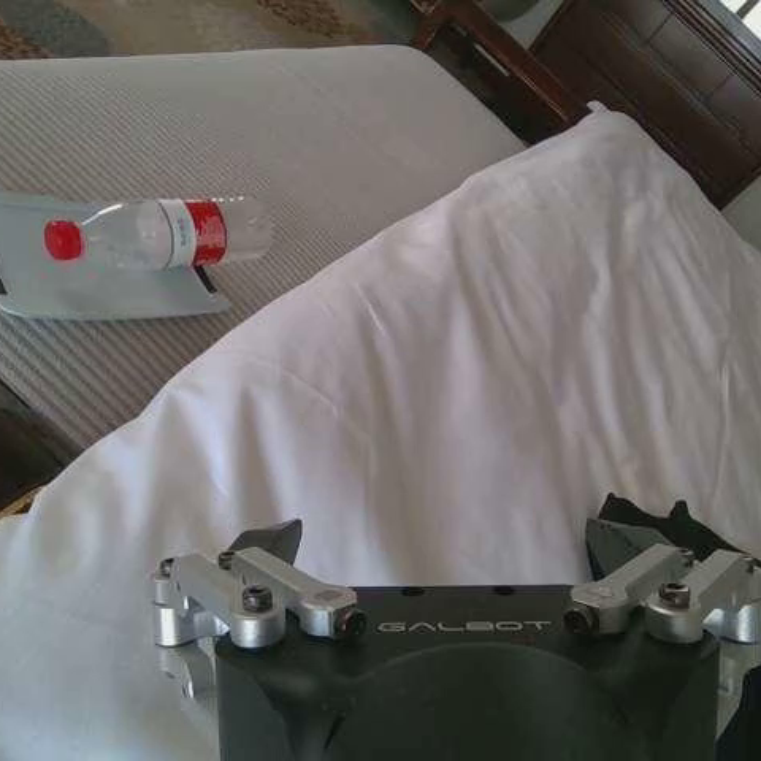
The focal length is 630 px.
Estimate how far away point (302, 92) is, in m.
1.008
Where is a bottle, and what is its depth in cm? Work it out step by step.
Location: (164, 233)
Edges: (44, 238), (271, 230)
Span in pixels = sqrt((271 - 44)^2 + (238 - 230)^2) = 227 px
Real span ≈ 20.9 cm
Distance from the camera = focal length * real span / span in pixels = 630 * 20.9 / 227 = 58.0 cm
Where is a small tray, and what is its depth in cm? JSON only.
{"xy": [30, 284], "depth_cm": 49.8}
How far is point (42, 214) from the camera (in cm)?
55.2
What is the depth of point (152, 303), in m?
0.560
